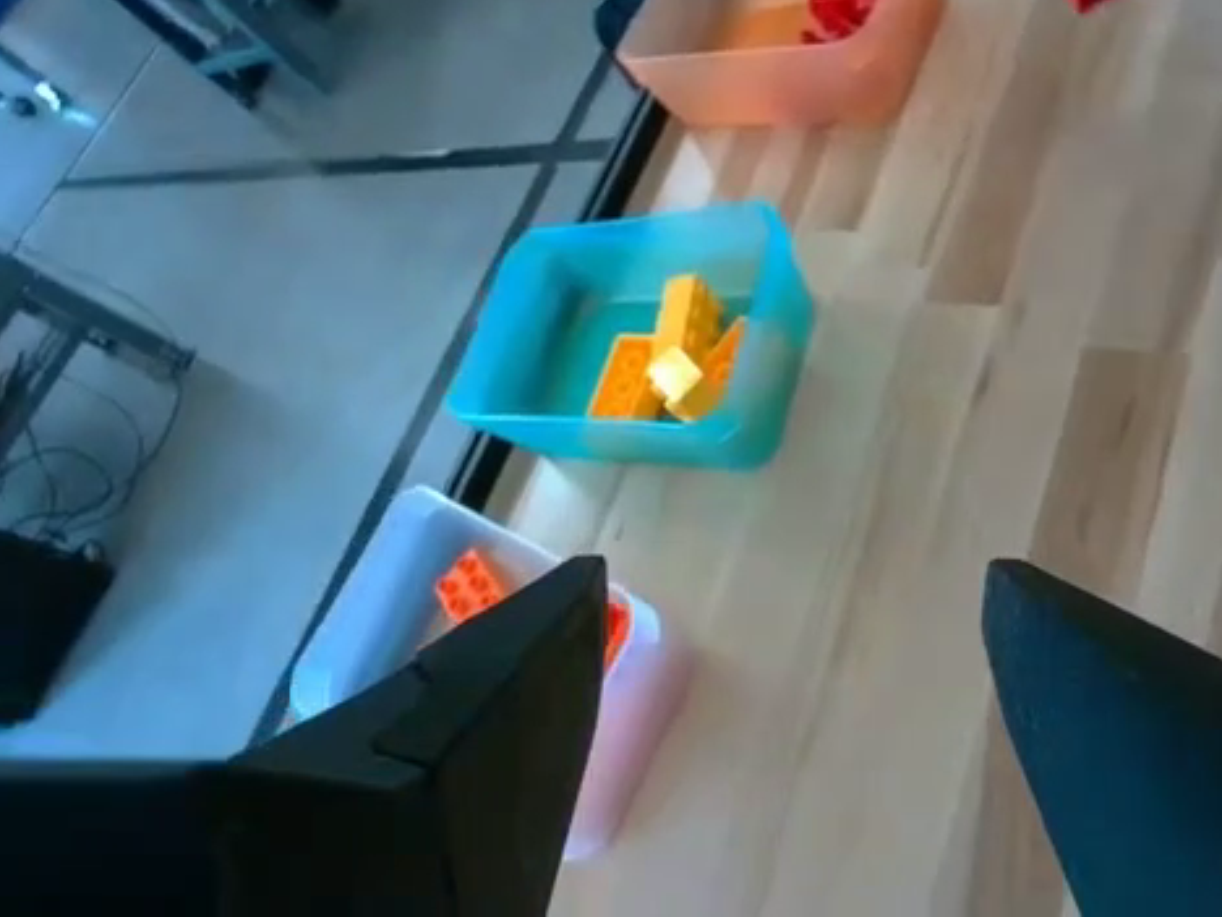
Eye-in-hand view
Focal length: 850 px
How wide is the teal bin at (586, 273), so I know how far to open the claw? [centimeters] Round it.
Roughly 14 centimeters
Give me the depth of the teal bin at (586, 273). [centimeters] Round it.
Roughly 53 centimeters
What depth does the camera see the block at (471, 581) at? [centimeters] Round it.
Roughly 47 centimeters
